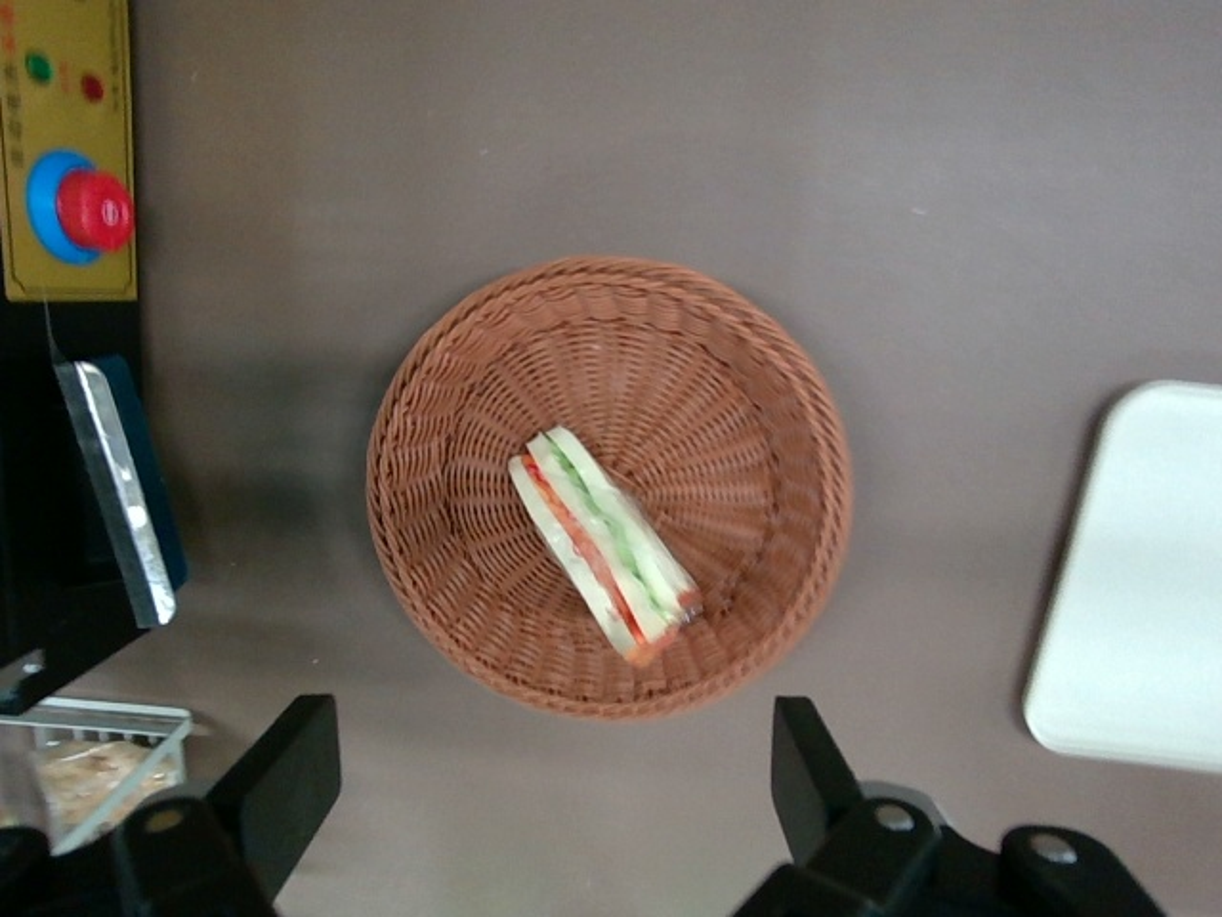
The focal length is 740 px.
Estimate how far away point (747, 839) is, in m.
0.57
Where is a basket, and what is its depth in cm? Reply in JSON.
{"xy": [610, 490], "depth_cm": 43.8}
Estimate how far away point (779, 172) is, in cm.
44.5
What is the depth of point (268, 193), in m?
0.47
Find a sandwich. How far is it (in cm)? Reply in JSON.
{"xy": [602, 543], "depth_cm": 41.9}
